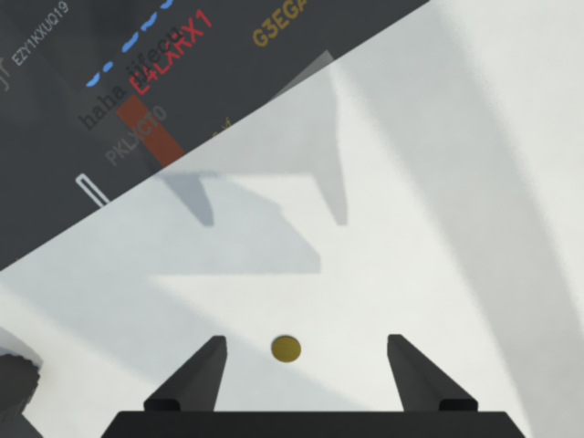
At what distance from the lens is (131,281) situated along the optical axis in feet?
0.74

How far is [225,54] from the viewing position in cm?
18.5

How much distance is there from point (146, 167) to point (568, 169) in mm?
269

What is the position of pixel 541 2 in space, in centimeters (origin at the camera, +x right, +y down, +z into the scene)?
(13.8, -12.0, 17.0)

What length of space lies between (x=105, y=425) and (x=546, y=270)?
361 mm

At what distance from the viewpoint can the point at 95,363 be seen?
0.24 m

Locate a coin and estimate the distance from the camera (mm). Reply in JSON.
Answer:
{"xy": [286, 349], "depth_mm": 230}

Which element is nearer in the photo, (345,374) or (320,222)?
(320,222)

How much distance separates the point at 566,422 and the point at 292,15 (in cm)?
35.2

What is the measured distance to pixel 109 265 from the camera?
8.74 inches

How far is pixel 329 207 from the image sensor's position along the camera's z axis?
0.20 metres

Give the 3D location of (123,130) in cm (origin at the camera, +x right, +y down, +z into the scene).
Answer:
(-10.9, -5.8, 19.9)

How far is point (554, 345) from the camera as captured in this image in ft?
0.73

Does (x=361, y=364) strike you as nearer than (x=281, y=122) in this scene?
No

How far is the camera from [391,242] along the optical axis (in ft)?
0.68

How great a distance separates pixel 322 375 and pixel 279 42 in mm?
234

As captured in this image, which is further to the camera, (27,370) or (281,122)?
(27,370)

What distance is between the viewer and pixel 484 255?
0.21m
